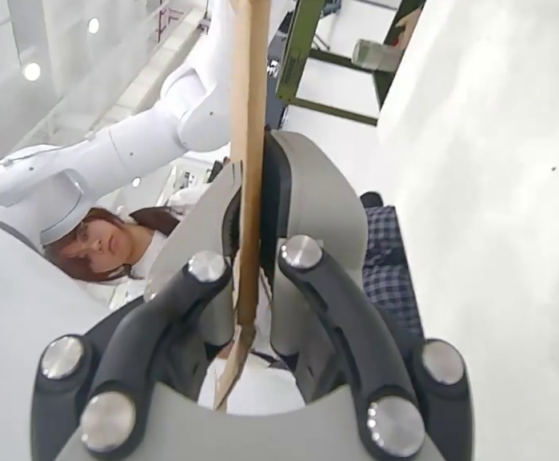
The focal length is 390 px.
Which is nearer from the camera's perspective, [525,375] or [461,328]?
[525,375]

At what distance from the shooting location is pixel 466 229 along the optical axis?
374mm

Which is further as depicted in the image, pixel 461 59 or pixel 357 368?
pixel 461 59

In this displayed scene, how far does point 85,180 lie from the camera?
0.542 meters

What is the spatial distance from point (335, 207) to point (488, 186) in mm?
304

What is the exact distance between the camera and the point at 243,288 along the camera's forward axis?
0.111 meters

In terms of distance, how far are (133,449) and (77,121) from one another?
617.7 centimetres

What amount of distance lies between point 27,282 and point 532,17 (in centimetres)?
55.4

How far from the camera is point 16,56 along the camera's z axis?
4135 millimetres

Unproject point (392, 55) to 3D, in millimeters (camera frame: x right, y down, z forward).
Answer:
(328, -511, 1067)

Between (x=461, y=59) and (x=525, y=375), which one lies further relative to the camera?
(x=461, y=59)

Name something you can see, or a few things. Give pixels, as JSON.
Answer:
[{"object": "carton", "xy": [247, 73]}]

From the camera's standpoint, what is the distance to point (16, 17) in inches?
158.85

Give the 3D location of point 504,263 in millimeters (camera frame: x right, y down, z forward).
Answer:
(180, 27, 317)

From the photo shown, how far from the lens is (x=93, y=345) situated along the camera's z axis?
7.3 centimetres

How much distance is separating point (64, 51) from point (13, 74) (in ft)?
2.645

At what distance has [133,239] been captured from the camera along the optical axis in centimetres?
98.6

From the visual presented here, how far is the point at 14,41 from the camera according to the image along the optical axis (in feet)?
13.526
